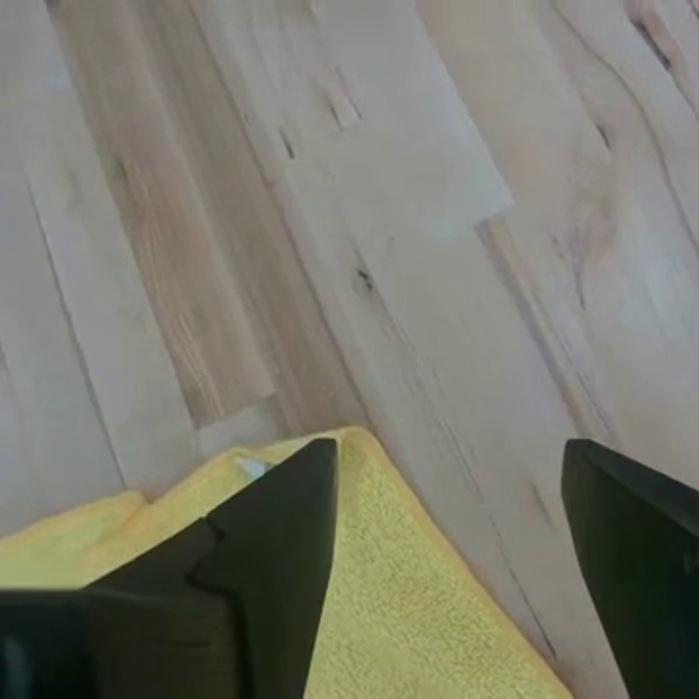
Question: whats the distance to the yellow towel at [420, 639] from the gripper fingers
Measure in cm. Roughly is fine.
Answer: Distance from the claw tips to the yellow towel at [420, 639] is estimated at 18 cm.

